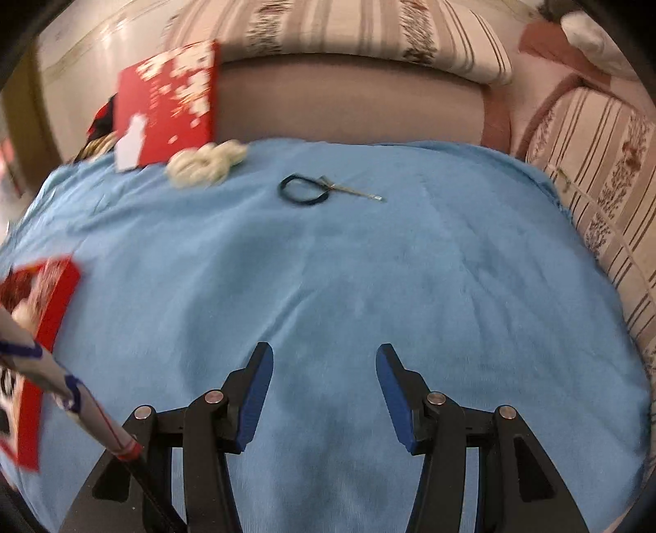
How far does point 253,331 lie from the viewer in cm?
18.1

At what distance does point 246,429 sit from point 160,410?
0.121m

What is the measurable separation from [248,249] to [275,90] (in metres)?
0.365

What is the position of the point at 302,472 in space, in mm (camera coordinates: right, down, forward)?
(-13, 115, 122)

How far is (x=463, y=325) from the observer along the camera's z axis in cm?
18.3

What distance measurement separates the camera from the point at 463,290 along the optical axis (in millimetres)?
202

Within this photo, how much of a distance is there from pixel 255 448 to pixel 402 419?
4.21 inches

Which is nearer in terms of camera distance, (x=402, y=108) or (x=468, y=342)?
(x=468, y=342)

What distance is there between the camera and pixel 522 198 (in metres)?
0.313

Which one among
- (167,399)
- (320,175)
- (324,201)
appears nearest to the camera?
(167,399)

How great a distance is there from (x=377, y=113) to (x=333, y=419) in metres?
0.488

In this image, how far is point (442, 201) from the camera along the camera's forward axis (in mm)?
283

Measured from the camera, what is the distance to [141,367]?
0.153 meters

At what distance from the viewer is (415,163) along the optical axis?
1.162 feet

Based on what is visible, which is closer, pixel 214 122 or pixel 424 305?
pixel 424 305

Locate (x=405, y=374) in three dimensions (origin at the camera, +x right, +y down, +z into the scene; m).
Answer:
(0.031, 0.035, 0.090)

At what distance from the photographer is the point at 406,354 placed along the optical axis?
17.2 centimetres
